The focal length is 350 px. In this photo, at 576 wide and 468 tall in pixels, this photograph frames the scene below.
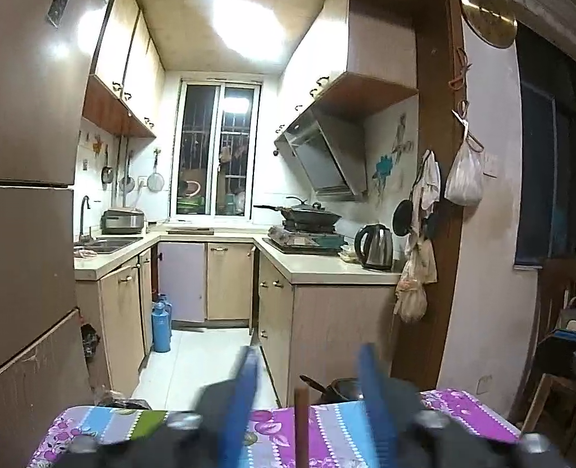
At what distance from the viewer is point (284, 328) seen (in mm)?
1533

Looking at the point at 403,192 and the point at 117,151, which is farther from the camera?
the point at 117,151

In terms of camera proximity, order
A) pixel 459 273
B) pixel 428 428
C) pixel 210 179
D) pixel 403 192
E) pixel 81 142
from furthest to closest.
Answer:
pixel 210 179 → pixel 81 142 → pixel 403 192 → pixel 459 273 → pixel 428 428

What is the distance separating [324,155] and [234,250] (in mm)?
1082

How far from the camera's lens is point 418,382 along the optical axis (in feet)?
4.309

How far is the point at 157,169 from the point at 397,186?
225.0 cm

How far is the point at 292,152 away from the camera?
9.593 ft

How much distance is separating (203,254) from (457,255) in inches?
79.49

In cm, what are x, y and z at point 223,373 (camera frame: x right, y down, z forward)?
(-42.3, 87.8, 205.0)

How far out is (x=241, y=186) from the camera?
331.9cm

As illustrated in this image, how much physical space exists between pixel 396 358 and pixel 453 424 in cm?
158.0

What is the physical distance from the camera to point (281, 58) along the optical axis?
2.717 meters

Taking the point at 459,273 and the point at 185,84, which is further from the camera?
the point at 185,84

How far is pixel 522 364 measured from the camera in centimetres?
136.8

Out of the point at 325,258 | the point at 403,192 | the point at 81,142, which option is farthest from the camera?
the point at 81,142

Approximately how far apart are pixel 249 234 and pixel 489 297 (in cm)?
198.1

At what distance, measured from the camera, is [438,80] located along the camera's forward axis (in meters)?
1.242

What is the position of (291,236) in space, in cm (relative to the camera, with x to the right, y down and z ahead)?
(2.3, 1.6, 201.3)

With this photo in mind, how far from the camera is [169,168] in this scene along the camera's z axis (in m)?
3.055

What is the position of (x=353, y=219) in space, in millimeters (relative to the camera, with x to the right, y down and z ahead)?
(416, -96, 2171)

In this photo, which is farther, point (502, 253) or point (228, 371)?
point (228, 371)

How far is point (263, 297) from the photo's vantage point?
221.0cm

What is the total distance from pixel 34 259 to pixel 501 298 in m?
1.659
